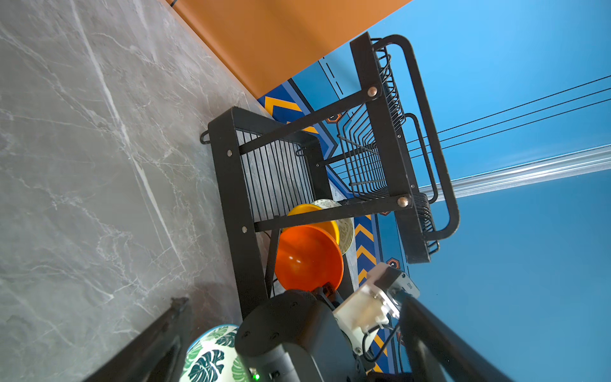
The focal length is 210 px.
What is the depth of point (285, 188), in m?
0.469
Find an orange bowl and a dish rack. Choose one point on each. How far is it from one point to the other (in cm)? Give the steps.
Orange bowl: at (308, 260), depth ≈ 33.6 cm
Dish rack: at (270, 163), depth ≈ 44.0 cm
Offset in the image plane ≈ 17.0 cm
Depth offset = 44.0 - 33.6 = 10.4 cm
Total distance = √(offset in the image plane² + depth offset²) = √(17.0² + 10.4²) = 19.9 cm
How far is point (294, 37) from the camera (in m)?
0.381
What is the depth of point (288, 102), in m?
0.496
